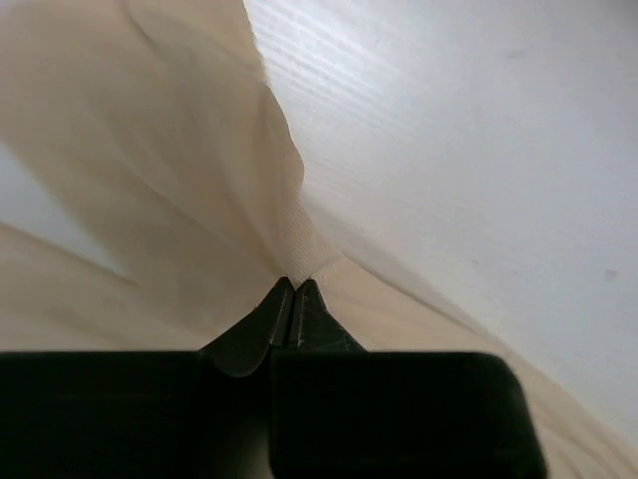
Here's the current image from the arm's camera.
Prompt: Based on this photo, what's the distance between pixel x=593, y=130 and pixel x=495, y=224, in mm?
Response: 85 millimetres.

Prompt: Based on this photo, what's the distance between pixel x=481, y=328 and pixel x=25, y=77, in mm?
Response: 321 millimetres.

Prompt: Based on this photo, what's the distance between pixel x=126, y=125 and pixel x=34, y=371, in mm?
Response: 186 millimetres.

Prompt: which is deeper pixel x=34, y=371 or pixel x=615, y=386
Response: Pixel x=615, y=386.

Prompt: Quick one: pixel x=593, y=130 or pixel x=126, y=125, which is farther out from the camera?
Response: Pixel x=593, y=130.

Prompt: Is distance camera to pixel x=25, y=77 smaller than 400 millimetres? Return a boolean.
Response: True

